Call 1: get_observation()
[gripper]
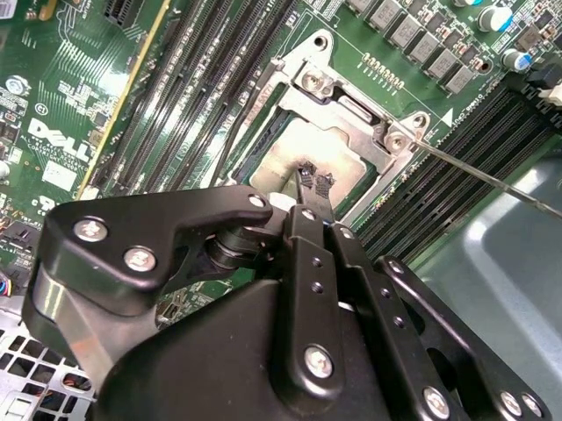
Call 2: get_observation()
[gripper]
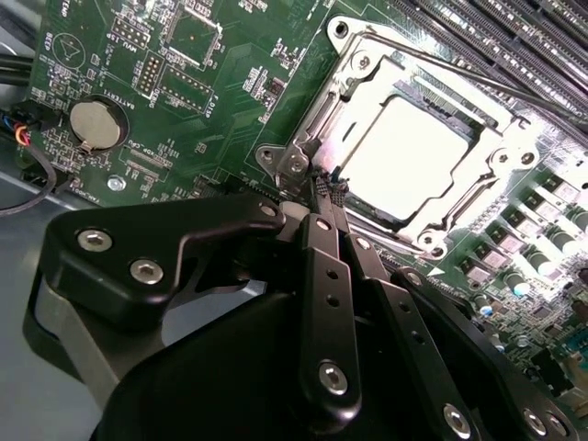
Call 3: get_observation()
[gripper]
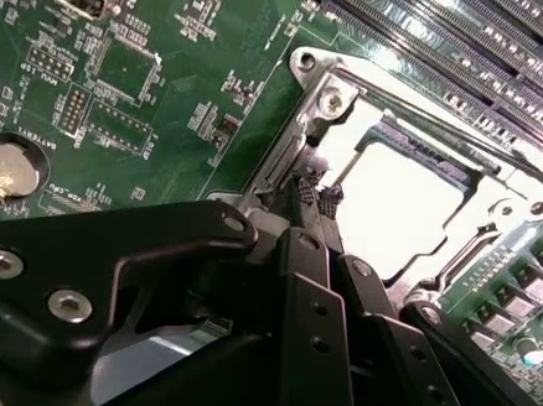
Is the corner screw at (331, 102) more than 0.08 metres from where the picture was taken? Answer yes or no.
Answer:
Yes
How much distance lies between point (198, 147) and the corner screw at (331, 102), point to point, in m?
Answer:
Estimated: 0.045 metres.
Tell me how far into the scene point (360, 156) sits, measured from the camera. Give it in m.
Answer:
I'd say 0.154 metres.
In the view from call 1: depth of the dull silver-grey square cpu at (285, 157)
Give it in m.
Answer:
Estimated at 0.153 metres.
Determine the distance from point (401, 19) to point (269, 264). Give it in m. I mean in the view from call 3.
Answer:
0.078 metres
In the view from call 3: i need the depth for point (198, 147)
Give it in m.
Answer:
I'd estimate 0.162 metres.
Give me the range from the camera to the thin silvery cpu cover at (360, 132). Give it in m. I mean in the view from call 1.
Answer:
Roughly 0.149 metres from the viewpoint.
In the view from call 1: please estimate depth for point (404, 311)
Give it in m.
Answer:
The camera is 0.094 metres from point (404, 311).
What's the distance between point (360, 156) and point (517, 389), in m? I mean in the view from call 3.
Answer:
About 0.079 metres, straight-line.
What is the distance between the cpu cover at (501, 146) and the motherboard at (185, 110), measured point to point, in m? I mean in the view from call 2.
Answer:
Best guess: 0.129 metres.
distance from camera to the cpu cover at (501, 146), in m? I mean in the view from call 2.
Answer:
I'd say 0.145 metres.
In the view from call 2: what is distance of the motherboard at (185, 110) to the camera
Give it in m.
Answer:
Depth: 0.147 metres.
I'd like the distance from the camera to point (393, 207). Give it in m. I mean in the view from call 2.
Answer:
Roughly 0.157 metres.
